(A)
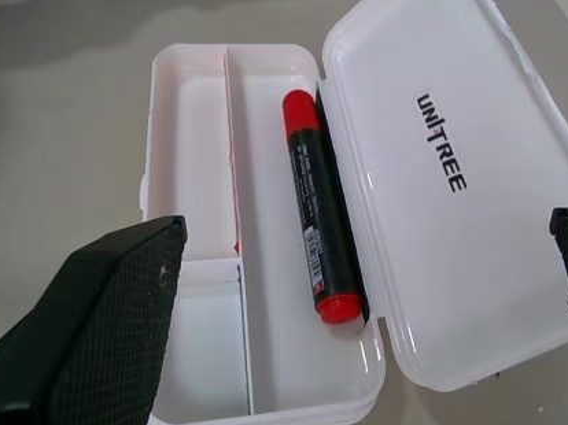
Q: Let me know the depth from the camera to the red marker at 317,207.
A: Roughly 23.2 cm
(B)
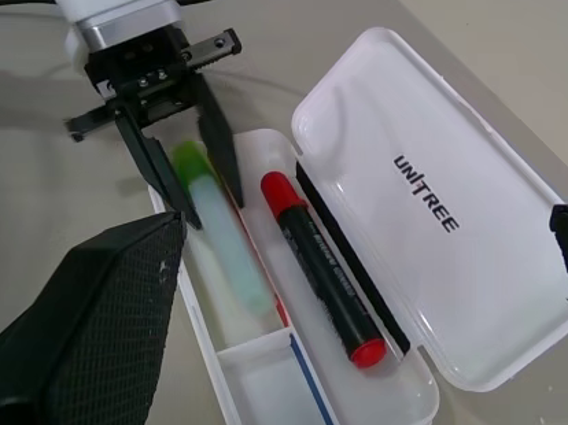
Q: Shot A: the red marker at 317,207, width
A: Roughly 1.9 cm
